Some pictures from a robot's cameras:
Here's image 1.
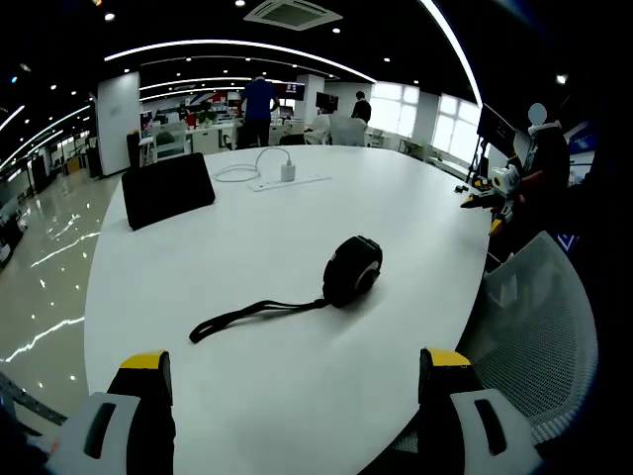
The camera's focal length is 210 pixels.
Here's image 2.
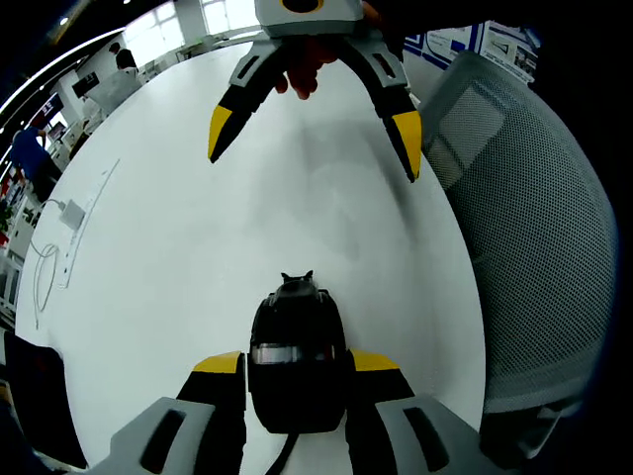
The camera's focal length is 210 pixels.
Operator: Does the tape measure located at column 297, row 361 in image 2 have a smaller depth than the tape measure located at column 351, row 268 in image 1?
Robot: Yes.
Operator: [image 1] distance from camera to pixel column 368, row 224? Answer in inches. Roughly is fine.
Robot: 19 in.
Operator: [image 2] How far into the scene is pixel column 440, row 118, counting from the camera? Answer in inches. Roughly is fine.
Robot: 9 in.
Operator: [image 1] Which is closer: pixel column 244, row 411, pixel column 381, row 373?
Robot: Pixel column 244, row 411.
